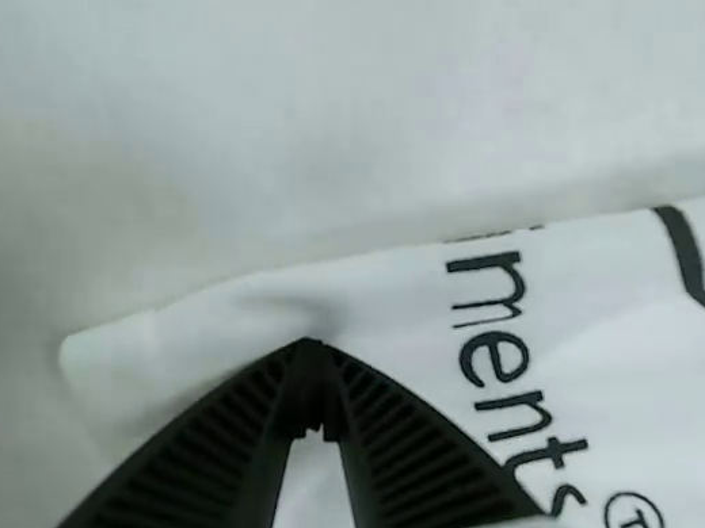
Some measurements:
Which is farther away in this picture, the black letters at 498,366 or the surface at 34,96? black letters at 498,366
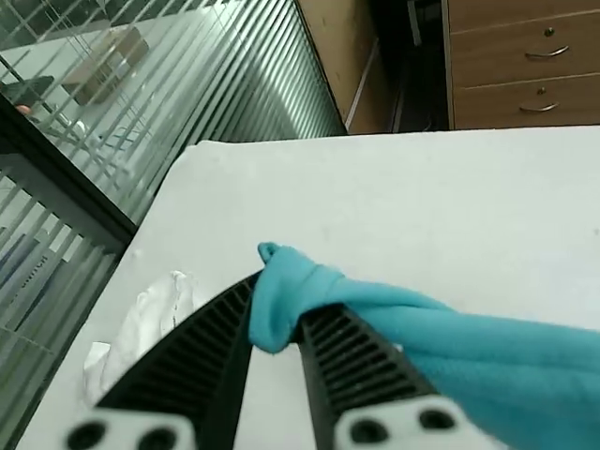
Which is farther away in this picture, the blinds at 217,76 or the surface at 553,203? blinds at 217,76
